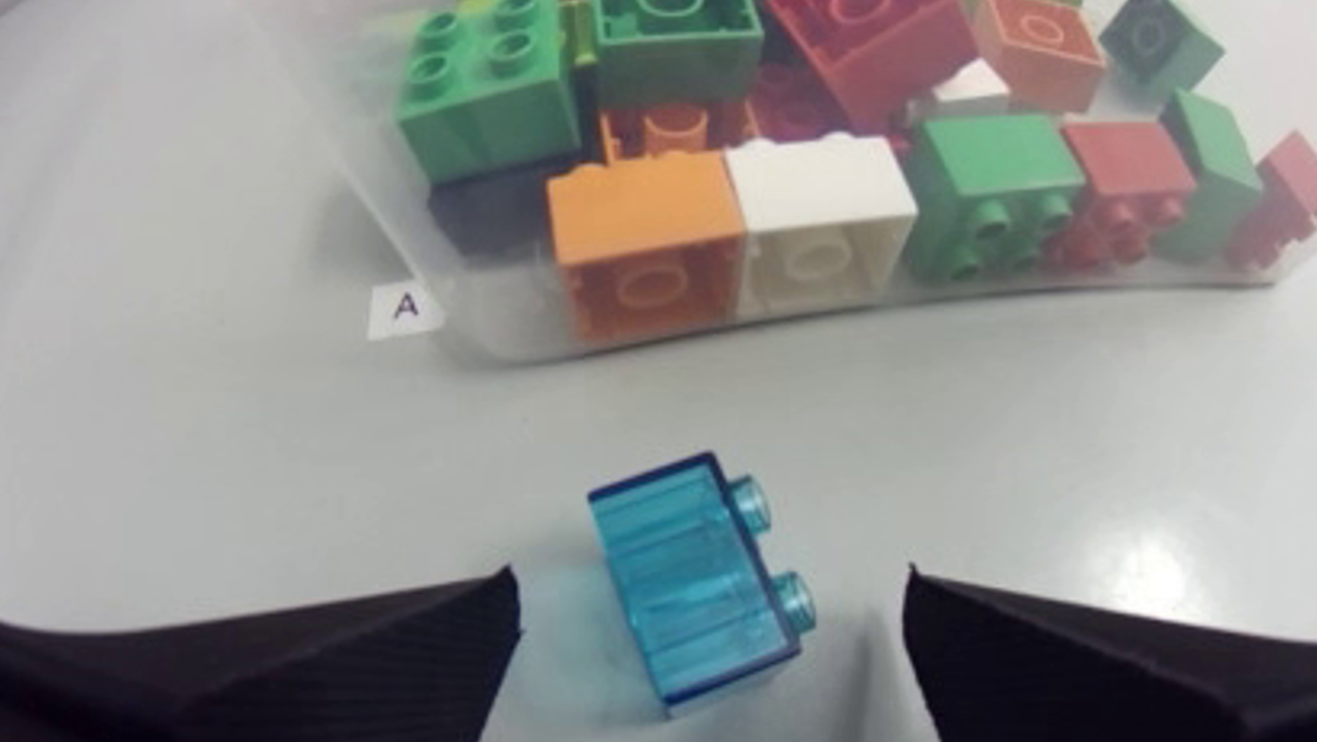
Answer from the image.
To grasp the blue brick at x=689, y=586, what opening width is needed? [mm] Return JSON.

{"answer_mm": 20}

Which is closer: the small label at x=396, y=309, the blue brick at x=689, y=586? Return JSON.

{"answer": "blue brick"}

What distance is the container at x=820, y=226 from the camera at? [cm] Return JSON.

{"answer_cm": 11.9}

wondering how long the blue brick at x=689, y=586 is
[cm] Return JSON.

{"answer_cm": 3.1}

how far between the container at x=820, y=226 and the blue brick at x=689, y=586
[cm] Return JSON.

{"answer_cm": 6.3}

